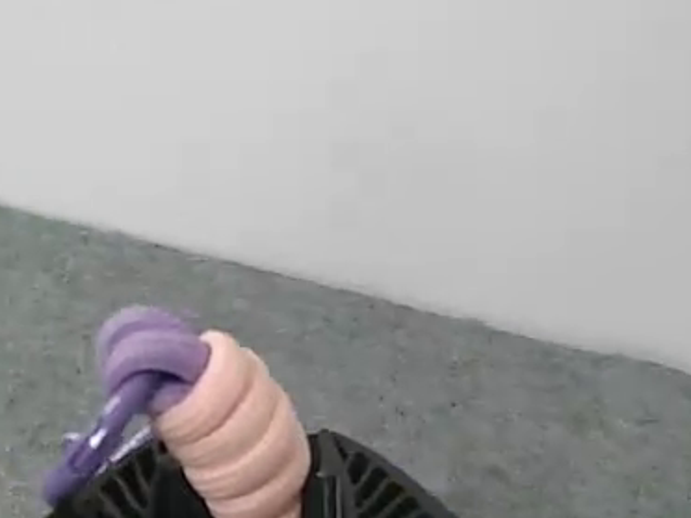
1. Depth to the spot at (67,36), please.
Somewhere near 0.426 meters.
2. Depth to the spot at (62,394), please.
Somewhere near 0.413 meters.
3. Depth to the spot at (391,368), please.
Somewhere near 0.448 meters.
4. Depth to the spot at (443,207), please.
Somewhere near 0.440 meters.
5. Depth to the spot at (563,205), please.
Somewhere near 0.423 meters.
